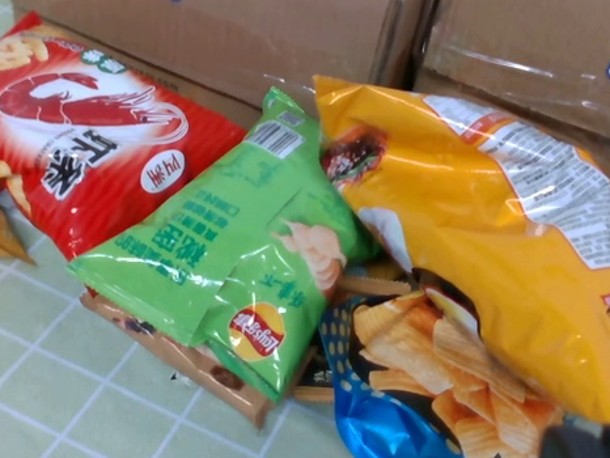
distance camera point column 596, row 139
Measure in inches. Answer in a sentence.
The estimated depth of point column 596, row 139 from the camera is 19.1 inches.
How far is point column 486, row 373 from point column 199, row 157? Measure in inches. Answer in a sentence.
The vector from point column 486, row 373 to point column 199, row 157 has a length of 8.5 inches.
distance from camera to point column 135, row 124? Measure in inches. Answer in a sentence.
The range from the camera to point column 135, row 124 is 18.8 inches.
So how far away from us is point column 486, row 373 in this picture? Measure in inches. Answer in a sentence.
The z-distance from the camera to point column 486, row 373 is 15.2 inches.
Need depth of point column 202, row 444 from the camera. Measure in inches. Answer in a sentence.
The range from the camera to point column 202, row 444 is 16.0 inches.
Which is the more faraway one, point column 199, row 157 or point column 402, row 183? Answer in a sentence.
Comparing point column 199, row 157 with point column 402, row 183, the object at greater depth is point column 199, row 157.
